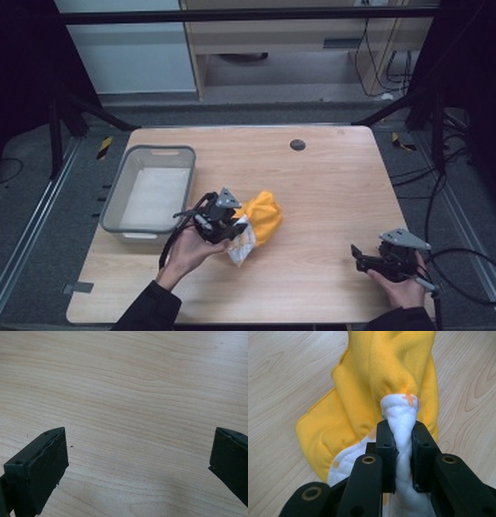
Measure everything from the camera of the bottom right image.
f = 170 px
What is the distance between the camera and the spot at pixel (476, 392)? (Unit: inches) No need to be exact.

Looks like 9 inches.

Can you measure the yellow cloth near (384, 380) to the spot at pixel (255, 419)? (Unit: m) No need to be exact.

Roughly 0.21 meters.

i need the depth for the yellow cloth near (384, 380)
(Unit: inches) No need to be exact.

About 4 inches.

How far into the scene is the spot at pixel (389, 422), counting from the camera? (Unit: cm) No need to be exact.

10 centimeters.

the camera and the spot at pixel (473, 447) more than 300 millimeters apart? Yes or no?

No.

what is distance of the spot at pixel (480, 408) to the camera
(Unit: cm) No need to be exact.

Roughly 22 centimeters.

